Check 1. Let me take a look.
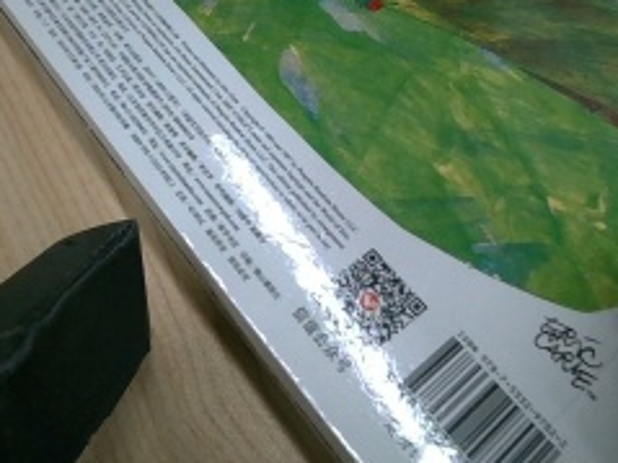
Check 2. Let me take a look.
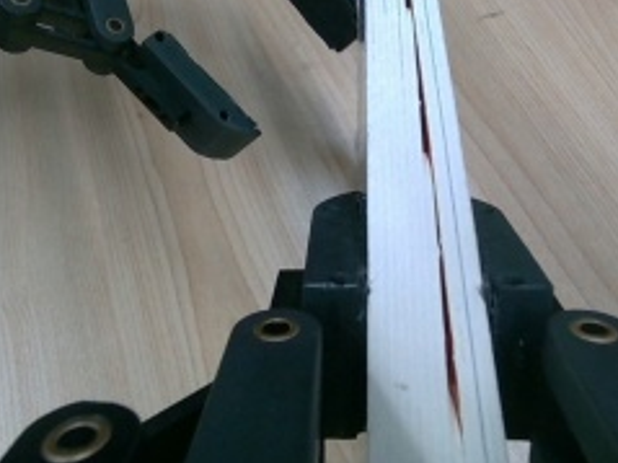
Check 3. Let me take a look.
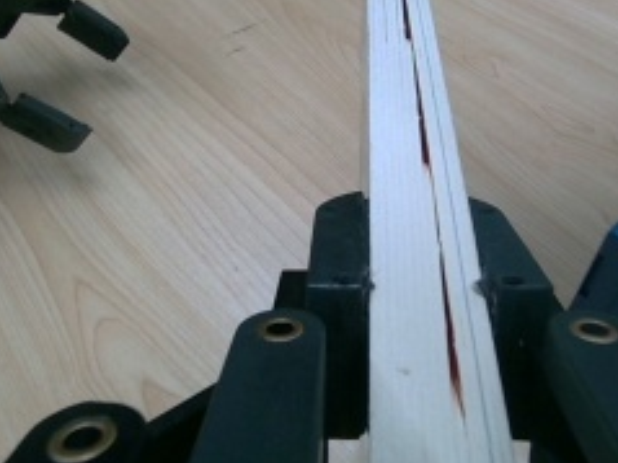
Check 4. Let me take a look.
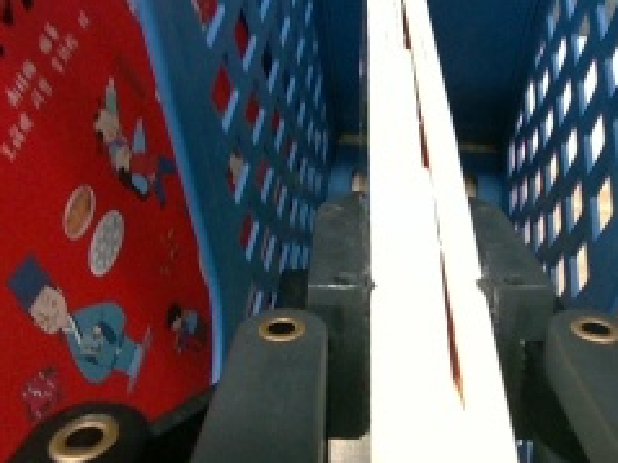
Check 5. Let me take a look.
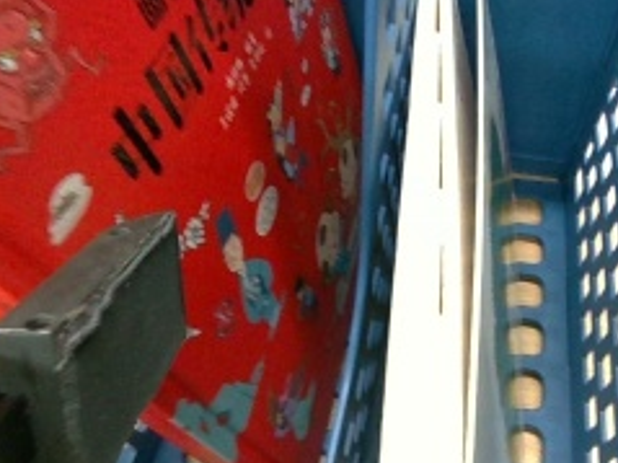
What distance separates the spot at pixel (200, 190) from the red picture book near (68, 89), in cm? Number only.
4.4
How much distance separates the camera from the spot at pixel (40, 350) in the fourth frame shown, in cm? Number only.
12.4
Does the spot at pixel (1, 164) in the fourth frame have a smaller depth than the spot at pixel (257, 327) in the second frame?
No.
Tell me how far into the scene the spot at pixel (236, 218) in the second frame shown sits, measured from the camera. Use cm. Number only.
22.8
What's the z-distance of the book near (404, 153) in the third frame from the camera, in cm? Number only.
10.2
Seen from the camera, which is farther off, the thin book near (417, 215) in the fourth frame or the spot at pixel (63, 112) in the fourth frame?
spot at pixel (63, 112) in the fourth frame
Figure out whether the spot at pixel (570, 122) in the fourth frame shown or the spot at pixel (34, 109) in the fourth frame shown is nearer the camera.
spot at pixel (34, 109) in the fourth frame shown
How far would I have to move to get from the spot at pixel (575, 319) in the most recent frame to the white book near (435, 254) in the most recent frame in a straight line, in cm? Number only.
13.8
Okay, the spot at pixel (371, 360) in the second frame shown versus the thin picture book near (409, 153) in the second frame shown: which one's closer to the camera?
spot at pixel (371, 360) in the second frame shown
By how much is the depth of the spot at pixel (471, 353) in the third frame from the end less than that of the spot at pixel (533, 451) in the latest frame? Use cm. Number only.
14.5
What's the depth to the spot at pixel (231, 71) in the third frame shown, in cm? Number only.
39.3
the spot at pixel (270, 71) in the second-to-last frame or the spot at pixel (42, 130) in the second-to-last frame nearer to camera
spot at pixel (42, 130) in the second-to-last frame
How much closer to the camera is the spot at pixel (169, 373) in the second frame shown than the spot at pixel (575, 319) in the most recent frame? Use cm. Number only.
3.2
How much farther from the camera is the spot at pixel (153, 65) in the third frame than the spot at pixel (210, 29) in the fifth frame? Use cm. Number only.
26.7
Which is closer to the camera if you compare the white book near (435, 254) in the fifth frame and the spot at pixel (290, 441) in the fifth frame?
white book near (435, 254) in the fifth frame
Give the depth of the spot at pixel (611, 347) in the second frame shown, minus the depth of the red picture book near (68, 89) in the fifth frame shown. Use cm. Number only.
-3.4
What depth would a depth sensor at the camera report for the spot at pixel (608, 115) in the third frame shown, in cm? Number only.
33.4
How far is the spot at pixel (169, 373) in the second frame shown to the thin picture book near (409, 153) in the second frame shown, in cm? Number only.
13.5
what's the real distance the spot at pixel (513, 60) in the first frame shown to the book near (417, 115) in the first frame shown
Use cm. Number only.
2.8
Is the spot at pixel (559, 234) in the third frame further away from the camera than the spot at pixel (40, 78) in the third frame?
No.
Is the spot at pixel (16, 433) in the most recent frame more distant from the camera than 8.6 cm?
No.
